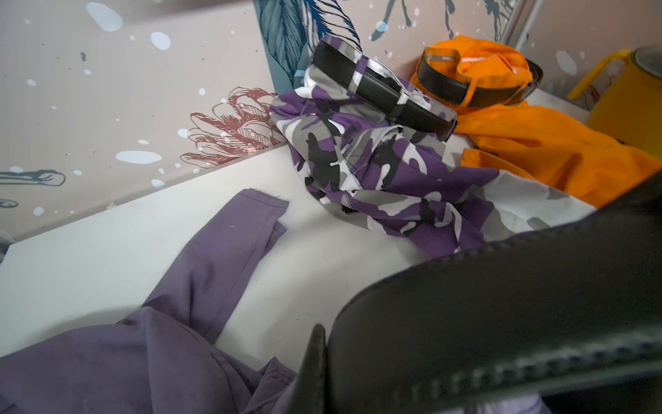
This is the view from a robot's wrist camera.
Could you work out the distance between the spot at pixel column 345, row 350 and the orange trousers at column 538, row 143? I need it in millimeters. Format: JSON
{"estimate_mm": 492}
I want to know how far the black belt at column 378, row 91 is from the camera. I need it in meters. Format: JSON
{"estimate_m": 0.359}
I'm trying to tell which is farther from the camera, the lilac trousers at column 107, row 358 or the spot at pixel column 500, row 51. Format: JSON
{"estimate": "spot at pixel column 500, row 51"}
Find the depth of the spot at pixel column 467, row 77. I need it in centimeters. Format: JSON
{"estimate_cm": 40.5}
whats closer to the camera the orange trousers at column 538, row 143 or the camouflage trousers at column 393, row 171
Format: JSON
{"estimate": "camouflage trousers"}
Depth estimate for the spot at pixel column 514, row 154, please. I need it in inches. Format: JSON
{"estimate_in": 15.2}
